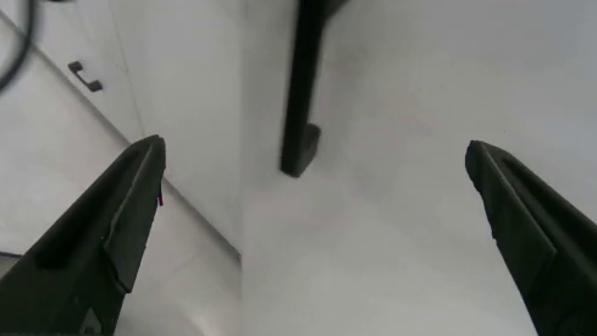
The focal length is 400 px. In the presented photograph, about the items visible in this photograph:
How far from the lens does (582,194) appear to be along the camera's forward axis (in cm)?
23.8

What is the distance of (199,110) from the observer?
52.5cm

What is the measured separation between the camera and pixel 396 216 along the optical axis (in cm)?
36.2

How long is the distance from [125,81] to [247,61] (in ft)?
1.246

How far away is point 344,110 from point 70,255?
0.281m

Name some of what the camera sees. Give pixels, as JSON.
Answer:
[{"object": "handle", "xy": [309, 64]}]

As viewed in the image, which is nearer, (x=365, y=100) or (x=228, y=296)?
(x=365, y=100)

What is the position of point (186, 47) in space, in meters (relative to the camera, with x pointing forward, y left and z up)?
(0.466, 0.133, 0.143)

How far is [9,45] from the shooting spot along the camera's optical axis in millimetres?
1160

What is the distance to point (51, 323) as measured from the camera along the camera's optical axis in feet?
0.210

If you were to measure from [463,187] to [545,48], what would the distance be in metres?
0.114

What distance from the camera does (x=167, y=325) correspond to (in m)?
0.711

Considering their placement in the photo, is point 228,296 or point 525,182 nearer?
point 525,182

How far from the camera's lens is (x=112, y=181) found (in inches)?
3.80

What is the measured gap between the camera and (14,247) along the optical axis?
78.6 centimetres

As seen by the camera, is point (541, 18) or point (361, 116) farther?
point (361, 116)

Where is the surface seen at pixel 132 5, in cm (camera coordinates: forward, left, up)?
(50.8, 21.6, 21.1)

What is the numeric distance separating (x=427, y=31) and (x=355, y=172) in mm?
151
